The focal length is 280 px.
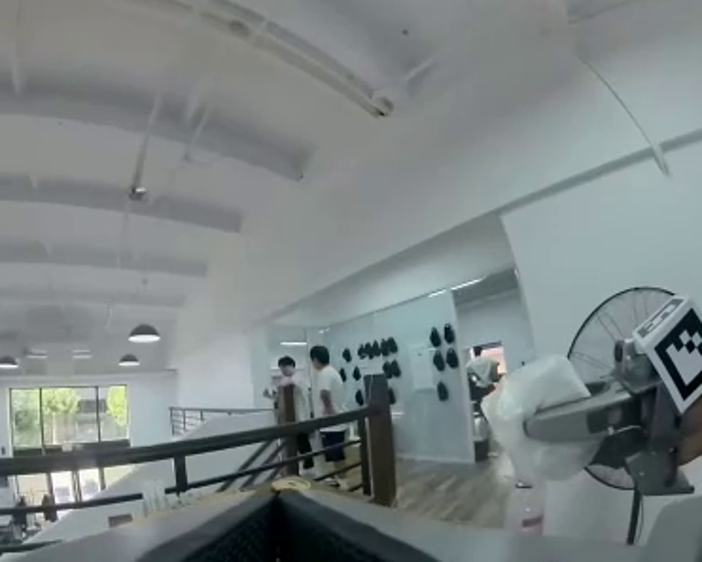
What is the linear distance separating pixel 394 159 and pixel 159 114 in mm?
2099

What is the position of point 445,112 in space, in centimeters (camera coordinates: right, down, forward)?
(78.4, -134.1, 227.2)

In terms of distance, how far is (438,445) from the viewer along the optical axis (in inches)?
143.88

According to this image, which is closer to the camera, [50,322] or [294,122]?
[294,122]

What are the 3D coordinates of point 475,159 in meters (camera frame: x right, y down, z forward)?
(0.893, -0.866, 2.062)

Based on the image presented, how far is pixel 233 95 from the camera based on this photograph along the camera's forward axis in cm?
227.0

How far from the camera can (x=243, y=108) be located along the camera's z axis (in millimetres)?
2436

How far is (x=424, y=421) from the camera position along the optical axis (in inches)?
152.60

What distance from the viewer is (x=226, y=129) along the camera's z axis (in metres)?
2.584

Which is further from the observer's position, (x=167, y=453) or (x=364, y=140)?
(x=364, y=140)

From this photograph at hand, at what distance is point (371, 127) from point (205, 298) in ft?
13.259

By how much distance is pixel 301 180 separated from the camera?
3.272m

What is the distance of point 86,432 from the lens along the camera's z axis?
433.4 cm

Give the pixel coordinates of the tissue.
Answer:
(544,386)

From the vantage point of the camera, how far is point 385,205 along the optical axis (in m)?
2.557

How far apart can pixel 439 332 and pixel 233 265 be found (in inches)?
126.09

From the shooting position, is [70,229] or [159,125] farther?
[70,229]

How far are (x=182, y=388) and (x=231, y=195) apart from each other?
4.994m
